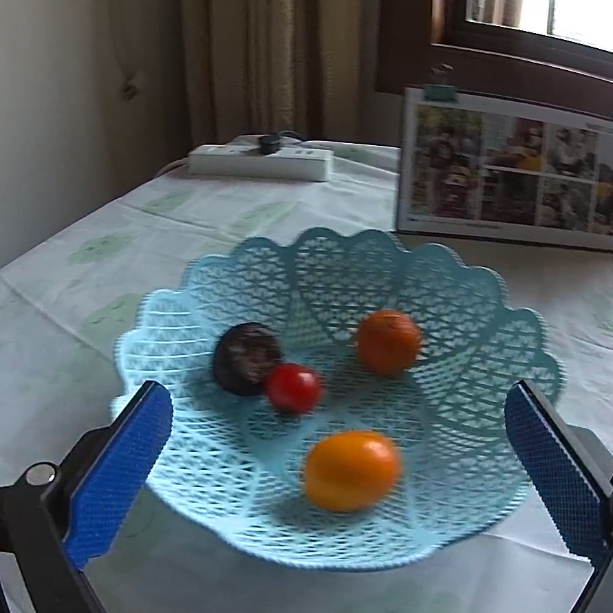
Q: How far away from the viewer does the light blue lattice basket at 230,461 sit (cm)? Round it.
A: Roughly 19 cm.
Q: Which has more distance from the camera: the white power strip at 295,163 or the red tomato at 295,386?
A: I'd go with the white power strip.
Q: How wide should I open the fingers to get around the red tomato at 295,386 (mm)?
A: 29 mm, roughly.
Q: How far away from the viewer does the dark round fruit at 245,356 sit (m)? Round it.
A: 0.22 m, roughly.
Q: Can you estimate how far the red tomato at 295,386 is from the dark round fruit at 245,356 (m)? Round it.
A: Estimated: 0.03 m.
